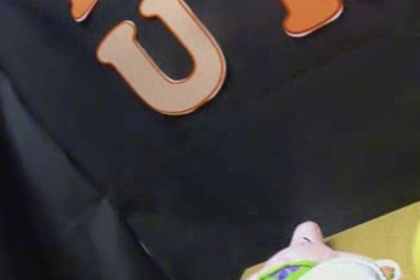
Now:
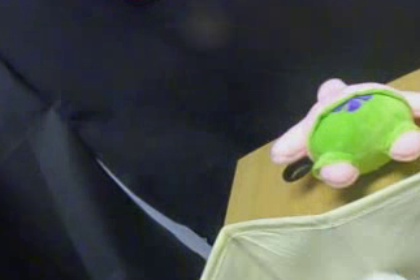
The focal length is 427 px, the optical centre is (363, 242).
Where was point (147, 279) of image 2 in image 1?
out of view
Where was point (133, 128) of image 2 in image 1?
[170, 222]
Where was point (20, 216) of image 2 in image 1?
out of view
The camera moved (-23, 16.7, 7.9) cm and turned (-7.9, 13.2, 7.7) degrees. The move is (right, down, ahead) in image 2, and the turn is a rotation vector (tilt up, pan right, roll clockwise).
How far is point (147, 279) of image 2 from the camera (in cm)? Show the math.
Same point in image 1: out of view, so can't triangulate
Depth by eye: about 86.8 cm
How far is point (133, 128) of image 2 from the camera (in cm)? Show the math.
Same point in image 1: (170, 222)
Lens distortion: too large to triangulate
Depth by eye: about 76.4 cm
